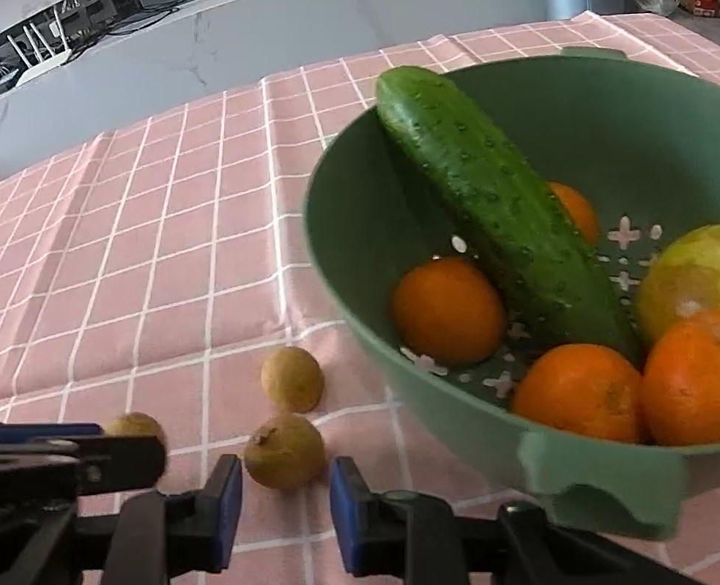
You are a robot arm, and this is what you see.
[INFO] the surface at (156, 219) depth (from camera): 35 centimetres
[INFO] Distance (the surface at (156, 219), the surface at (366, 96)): 19 centimetres
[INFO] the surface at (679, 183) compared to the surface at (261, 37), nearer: the surface at (679, 183)
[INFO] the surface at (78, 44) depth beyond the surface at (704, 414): 142 centimetres
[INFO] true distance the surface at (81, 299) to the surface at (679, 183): 33 centimetres
